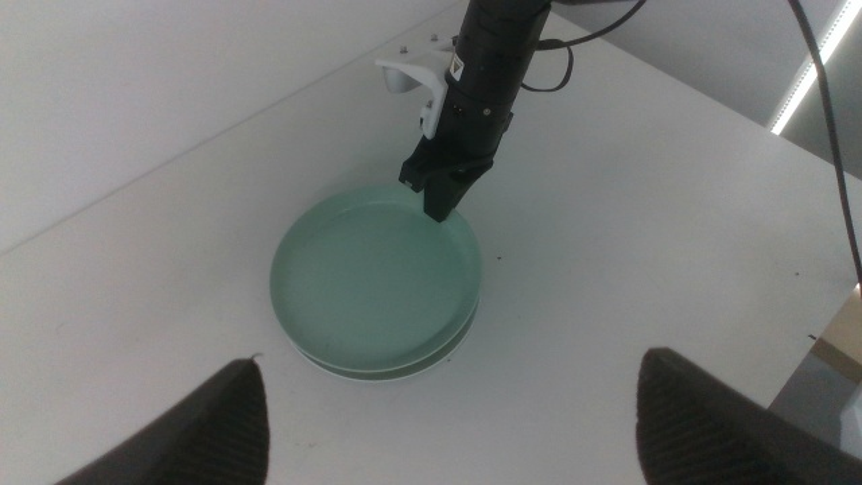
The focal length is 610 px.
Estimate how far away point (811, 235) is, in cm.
61.3
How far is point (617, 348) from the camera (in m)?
0.542
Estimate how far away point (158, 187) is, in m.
0.652
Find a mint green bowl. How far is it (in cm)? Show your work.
Pixel: (375, 276)
Opposite edges: (271, 282), (478, 282)
Span in pixels = 478 − 271 = 207 px
Physical span ≈ 19.1 cm
Distance from the camera = focal length × physical span / span in pixels = 610 × 19.1 / 207 = 56.3 cm
